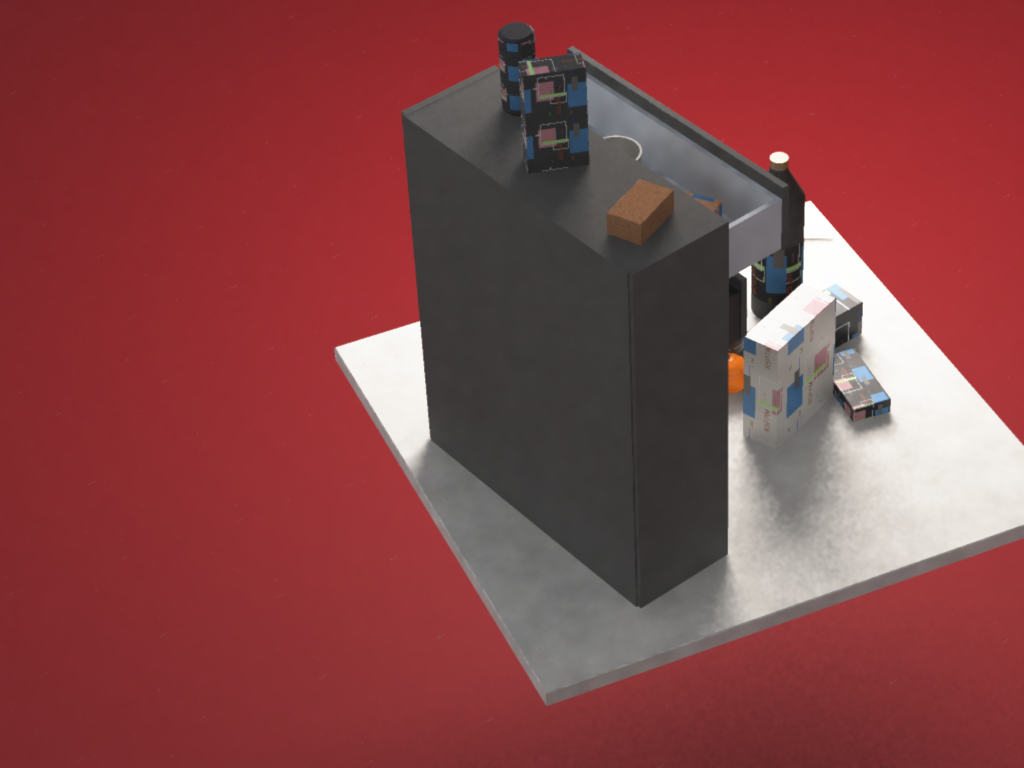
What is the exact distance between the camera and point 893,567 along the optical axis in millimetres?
4357

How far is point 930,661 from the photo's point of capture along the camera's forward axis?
519.4 centimetres

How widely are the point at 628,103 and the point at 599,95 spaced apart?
2.69 inches

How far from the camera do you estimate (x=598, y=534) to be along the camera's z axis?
169.70 inches

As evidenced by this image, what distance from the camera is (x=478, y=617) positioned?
5333 millimetres

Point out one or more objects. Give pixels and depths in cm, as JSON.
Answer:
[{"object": "box", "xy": [640, 212], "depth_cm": 394.2}]

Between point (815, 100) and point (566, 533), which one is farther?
point (815, 100)

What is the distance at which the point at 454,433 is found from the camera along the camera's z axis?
4.548 metres

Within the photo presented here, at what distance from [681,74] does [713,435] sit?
2.559 metres

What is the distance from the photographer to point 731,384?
464.2 cm

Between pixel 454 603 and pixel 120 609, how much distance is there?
63.1 cm

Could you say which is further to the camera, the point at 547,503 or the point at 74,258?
the point at 74,258

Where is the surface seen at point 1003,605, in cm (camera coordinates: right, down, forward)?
(90.9, 41.0, 529.2)

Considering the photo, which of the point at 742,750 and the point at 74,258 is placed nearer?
the point at 742,750

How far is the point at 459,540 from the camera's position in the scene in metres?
4.447

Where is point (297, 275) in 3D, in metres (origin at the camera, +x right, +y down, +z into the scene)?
(-0.460, -0.233, 6.139)

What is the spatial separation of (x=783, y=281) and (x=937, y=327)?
123.0 centimetres

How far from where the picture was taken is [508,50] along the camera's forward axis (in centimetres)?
411.6
